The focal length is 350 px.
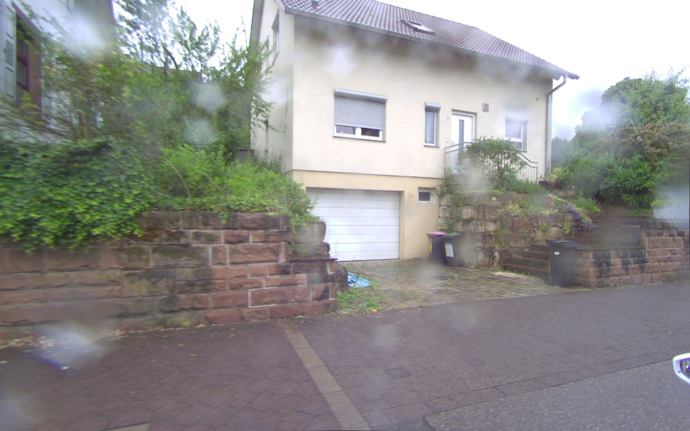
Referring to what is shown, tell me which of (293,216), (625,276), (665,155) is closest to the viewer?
(293,216)

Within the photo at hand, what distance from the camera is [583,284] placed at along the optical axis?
7400 mm

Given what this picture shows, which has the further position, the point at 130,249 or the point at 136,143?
the point at 136,143

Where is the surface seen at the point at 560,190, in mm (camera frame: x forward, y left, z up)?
(13288, -7981, 1004)

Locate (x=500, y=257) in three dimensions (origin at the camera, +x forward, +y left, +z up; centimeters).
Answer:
(948, -408, -101)

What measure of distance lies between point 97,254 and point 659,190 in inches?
541

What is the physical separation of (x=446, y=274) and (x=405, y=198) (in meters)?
3.15

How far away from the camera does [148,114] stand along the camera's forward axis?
4.31m

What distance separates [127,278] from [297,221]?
258cm

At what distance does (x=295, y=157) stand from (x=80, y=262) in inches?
253

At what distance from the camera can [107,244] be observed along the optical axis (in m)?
4.06

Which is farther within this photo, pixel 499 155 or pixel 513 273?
pixel 499 155

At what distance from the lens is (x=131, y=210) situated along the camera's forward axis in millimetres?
4261

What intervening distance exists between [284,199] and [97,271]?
9.59 ft

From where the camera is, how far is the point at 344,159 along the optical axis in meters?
10.4

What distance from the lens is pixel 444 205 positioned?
11480 millimetres

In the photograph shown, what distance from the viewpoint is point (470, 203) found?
10.4 m

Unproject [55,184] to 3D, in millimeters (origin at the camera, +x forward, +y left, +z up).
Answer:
(3989, 3287, 360)

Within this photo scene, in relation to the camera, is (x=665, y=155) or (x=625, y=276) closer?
(x=625, y=276)

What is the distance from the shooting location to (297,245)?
580 cm

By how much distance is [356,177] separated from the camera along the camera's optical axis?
1065 centimetres

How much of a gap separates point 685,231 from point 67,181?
12.8m

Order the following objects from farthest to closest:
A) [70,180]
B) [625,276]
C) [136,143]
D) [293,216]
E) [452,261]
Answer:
[452,261], [625,276], [293,216], [136,143], [70,180]
